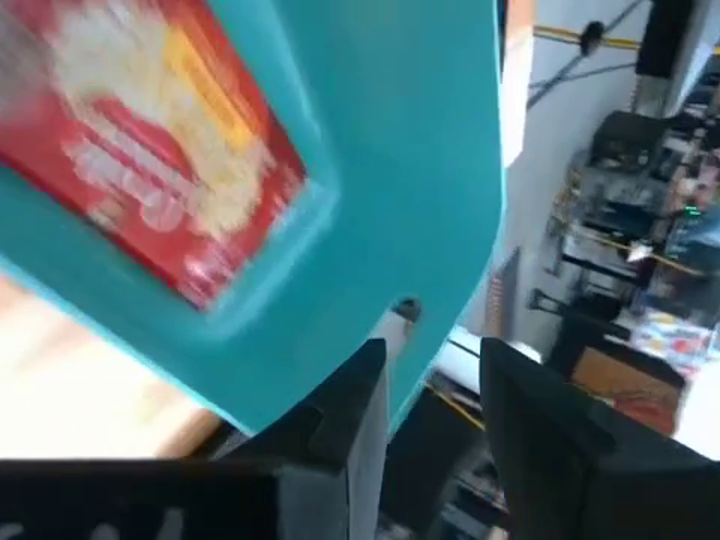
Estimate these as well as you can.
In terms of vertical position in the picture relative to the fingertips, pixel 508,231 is further up.
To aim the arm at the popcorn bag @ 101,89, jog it 120 millimeters to the left and 57 millimeters up.
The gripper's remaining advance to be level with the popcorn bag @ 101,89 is 96 millimeters.
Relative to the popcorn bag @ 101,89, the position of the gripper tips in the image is lower.
